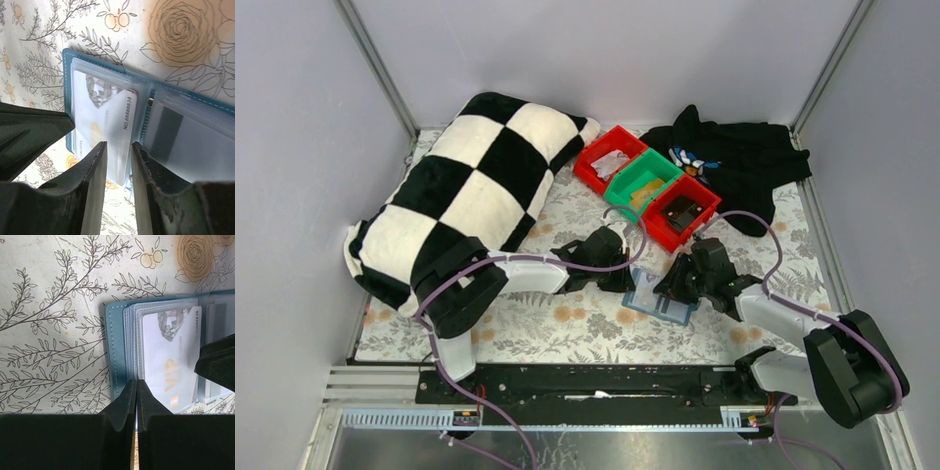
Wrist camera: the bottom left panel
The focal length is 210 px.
**Please report the distance between the fingertips and the pale credit card marked VIP near (172, 358). I need it in cm. Roughly is fine.**
3

